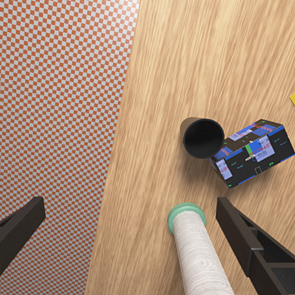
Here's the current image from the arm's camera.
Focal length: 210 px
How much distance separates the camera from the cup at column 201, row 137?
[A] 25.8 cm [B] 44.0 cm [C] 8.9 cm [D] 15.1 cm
[B] 44.0 cm
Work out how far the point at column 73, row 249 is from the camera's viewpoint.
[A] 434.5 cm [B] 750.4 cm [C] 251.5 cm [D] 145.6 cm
[D] 145.6 cm
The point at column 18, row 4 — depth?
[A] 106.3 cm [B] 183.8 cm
[A] 106.3 cm
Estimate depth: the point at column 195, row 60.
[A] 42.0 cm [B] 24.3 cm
[A] 42.0 cm
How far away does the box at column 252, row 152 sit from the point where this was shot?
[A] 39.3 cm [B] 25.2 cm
[A] 39.3 cm
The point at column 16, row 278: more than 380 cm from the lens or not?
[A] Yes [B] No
[B] No
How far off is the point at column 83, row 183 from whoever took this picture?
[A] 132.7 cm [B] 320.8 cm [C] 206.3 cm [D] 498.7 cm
[A] 132.7 cm
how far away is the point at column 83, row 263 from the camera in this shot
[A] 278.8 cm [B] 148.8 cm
[B] 148.8 cm
